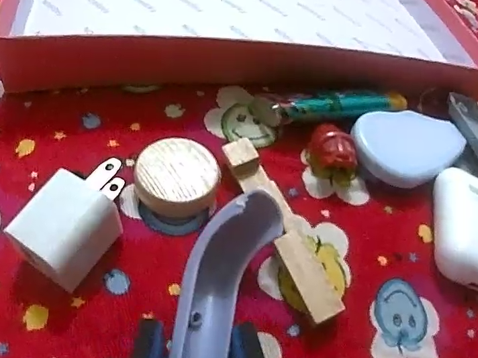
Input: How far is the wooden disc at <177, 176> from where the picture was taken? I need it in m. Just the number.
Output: 0.146
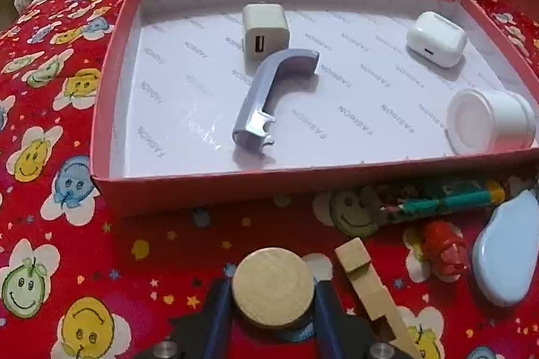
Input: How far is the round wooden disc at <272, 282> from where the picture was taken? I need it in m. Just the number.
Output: 0.119
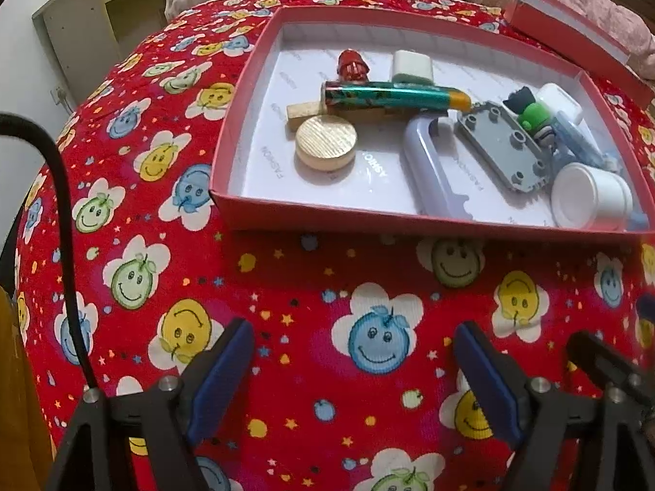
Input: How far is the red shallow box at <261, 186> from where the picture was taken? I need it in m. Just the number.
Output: 0.139
